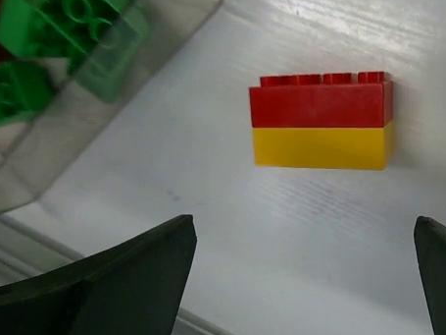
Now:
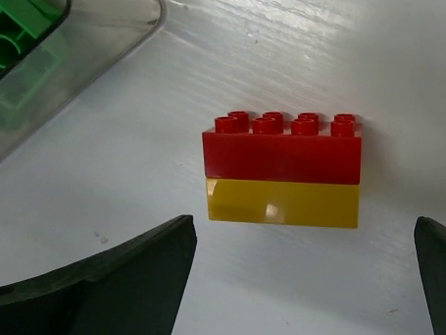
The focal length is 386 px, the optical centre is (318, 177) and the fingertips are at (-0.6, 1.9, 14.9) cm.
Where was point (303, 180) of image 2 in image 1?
[334, 125]
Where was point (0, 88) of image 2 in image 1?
[96, 59]
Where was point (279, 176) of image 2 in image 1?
[313, 122]
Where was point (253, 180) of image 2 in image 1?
[291, 127]
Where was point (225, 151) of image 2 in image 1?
[268, 102]
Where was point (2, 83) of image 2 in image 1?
[96, 53]
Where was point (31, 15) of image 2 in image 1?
[121, 0]
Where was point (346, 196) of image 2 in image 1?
[372, 139]
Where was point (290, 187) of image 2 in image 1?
[322, 132]
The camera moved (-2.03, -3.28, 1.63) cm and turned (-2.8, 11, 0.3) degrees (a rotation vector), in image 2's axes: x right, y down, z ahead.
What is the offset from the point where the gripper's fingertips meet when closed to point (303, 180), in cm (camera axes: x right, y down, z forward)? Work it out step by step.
Same point in image 1: (334, 125)
Lens distortion: small
With the camera's turn undone = (334, 125) rotated by (2.8, -11, -0.3) degrees = (259, 105)
Parallax in y = 105 - 180 = -75 px
Pixels from centre = 105 - 177 = -72 px
Depth = (focal length · move down - pixels from centre · move ahead) / parallax = (386 · (-3.28) - (-72) · 1.63) / (-75) = (-1266.08 - (-117.36)) / (-75) = -1148.72 / (-75) = 15.3 cm
Right of the camera = (x - centre x) · depth / focal length = (303 - 318) · 15.3 / 386 = -0.6 cm
Down from the camera = (y - centre y) · depth / focal length = (180 - 177) · 15.3 / 386 = 0.1 cm
From the fingertips = (right, down, depth) - fingertips = (-0.6, 0.1, 15.3) - (-0.6, 1.9, 14.9) = (0.0, -1.8, 0.4) cm
Would closing now pinch that exact spot? no
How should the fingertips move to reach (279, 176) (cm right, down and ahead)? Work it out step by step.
Same point in image 1: (313, 122)
Lens distortion: small
With the camera's turn undone = (313, 122) rotated by (2.8, -11, -0.3) degrees = (237, 101)
Parallax in y = 101 - 176 = -75 px
Pixels from centre = 101 - 177 = -76 px
Depth = (focal length · move down - pixels from centre · move ahead) / parallax = (386 · (-3.28) - (-76) · 1.63) / (-75) = (-1266.08 - (-123.88)) / (-75) = -1142.2 / (-75) = 15.2 cm
Right of the camera = (x - centre x) · depth / focal length = (279 - 318) · 15.2 / 386 = -1.5 cm
Down from the camera = (y - centre y) · depth / focal length = (176 - 177) · 15.2 / 386 = 0.0 cm
From the fingertips = (right, down, depth) - fingertips = (-1.5, 0.0, 15.2) - (-0.6, 1.9, 14.9) = (-0.9, -1.9, 0.3) cm
Would closing now pinch that exact spot? no
